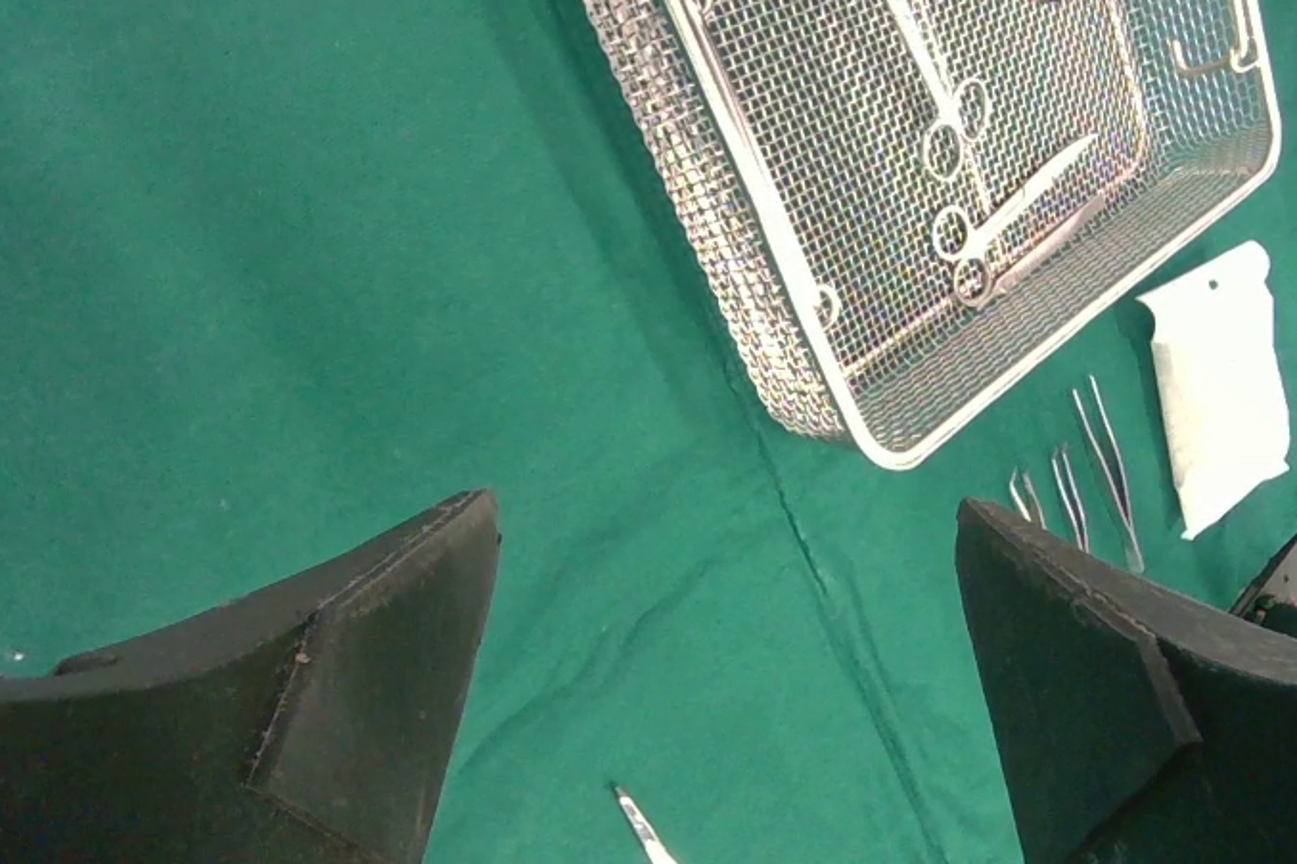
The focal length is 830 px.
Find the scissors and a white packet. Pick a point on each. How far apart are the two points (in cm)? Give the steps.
Scissors: pixel (633, 817), depth ≈ 33.9 cm
White packet: pixel (1225, 412), depth ≈ 50.9 cm
Gap in the image plane ≈ 38.3 cm
Depth gap = 50.9 - 33.9 = 17.0 cm
Distance = √(gap in the image plane² + depth gap²) = √(38.3² + 17.0²) = 41.9 cm
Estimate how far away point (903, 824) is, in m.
0.424
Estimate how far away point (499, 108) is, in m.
0.295
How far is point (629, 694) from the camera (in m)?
0.335
